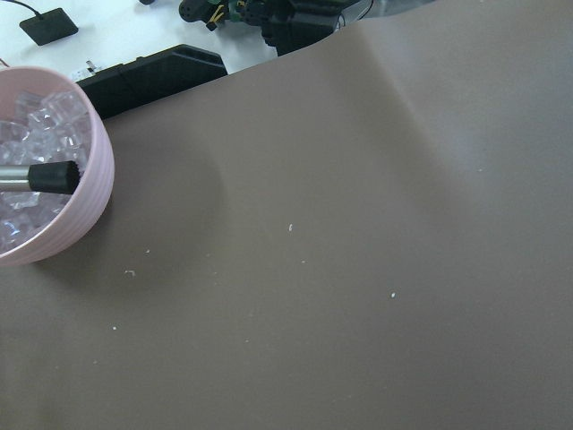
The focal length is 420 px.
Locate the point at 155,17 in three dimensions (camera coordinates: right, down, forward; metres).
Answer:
(-0.195, -0.296, 0.616)

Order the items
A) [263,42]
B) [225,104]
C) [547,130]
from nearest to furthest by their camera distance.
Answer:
[547,130], [225,104], [263,42]

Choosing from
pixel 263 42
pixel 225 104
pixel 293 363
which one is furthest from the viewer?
pixel 263 42

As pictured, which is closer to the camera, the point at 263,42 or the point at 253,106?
the point at 253,106

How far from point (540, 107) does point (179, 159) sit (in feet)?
1.223

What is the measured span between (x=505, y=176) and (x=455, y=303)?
13.2 cm

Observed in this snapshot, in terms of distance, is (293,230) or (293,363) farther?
(293,230)

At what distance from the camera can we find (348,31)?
476 mm

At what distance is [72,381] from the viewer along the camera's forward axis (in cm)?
38.6

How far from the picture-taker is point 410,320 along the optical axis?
363 mm

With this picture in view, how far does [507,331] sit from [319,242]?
0.580 ft

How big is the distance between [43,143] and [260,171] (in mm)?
216

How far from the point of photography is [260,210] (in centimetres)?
41.7

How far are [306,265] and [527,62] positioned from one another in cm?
31.3

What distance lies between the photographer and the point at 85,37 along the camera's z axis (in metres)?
0.623

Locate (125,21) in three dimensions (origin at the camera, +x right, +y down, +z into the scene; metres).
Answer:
(-0.241, -0.292, 0.621)

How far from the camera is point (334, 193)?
41.2 cm

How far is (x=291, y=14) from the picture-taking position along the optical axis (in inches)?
20.47

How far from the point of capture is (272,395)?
35.8 cm

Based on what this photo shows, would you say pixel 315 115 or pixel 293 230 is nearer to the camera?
pixel 293 230

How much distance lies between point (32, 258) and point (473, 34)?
491mm

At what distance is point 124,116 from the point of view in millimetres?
480

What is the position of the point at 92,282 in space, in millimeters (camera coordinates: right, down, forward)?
(-194, 65, 416)
